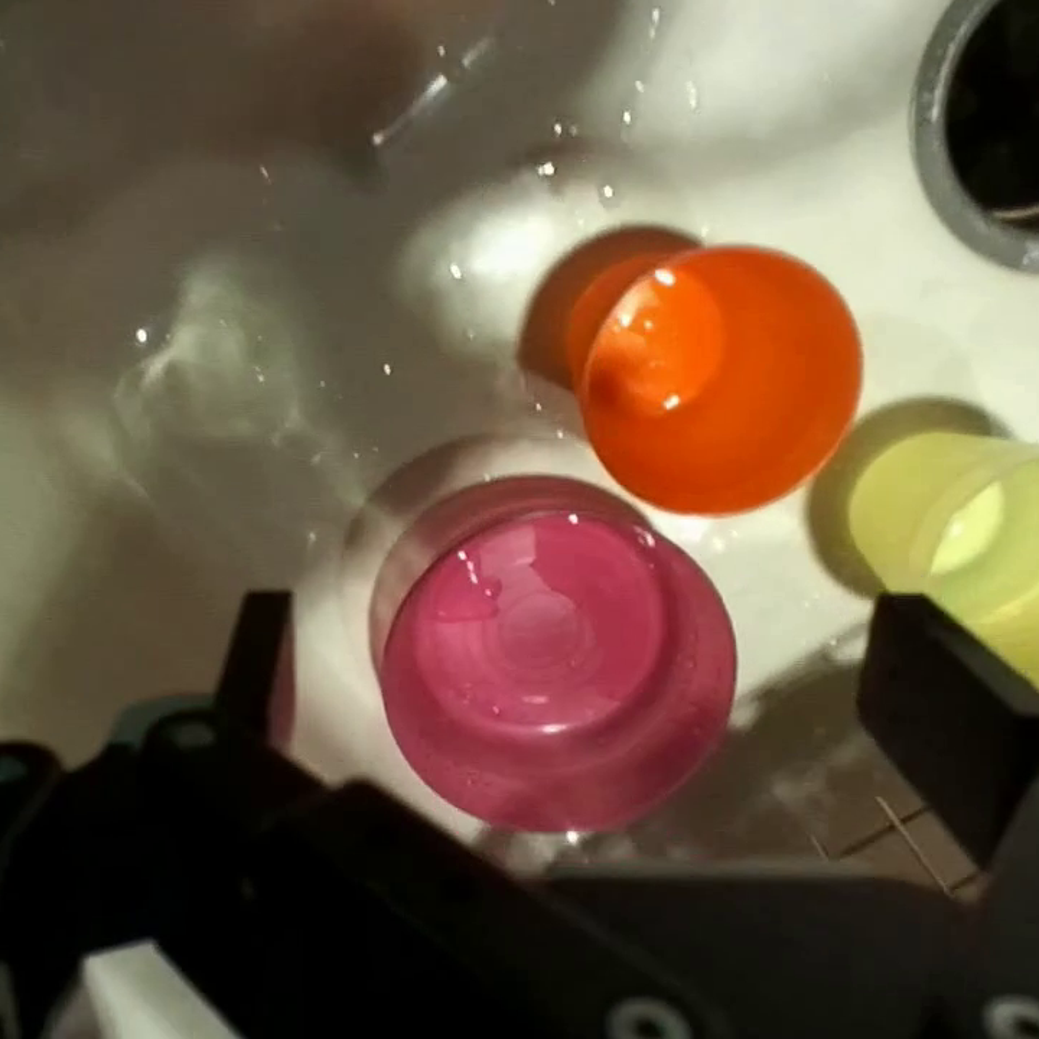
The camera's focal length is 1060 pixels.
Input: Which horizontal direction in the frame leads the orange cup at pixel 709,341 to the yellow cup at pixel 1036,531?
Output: right
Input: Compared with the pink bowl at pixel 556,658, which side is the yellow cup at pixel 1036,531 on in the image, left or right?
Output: right
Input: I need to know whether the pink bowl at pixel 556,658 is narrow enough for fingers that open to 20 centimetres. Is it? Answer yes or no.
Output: yes
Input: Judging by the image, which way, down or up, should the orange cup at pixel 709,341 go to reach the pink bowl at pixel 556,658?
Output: down
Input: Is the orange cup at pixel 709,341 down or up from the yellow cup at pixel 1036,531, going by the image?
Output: up
